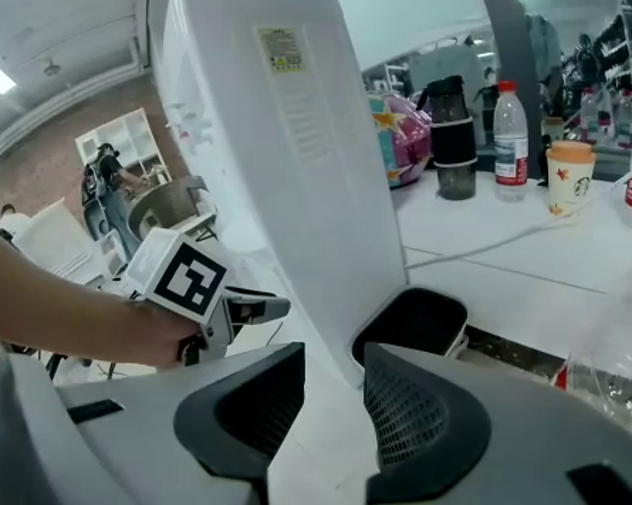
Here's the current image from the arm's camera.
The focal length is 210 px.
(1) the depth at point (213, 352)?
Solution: ~21.2cm
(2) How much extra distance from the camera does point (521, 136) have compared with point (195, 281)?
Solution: ~9.6cm
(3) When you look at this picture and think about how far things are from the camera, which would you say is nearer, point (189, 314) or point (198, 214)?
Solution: Point (189, 314)
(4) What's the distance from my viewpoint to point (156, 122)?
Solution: ~253.3cm
